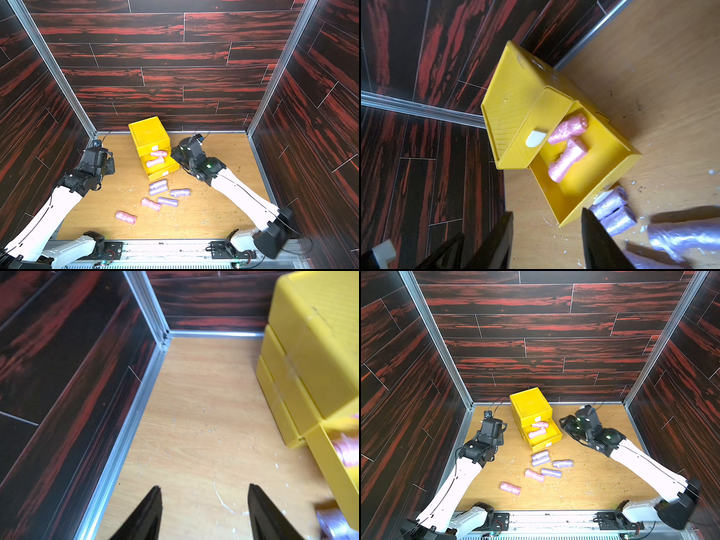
> Looking at this frame, should the TCP go left to align with the yellow chest at pixel 326,347?
Nope.
> Give the along-axis distance from the fingertip plane to the yellow chest at pixel 326,347. (in cm) Round it. Leave out the unit.
12
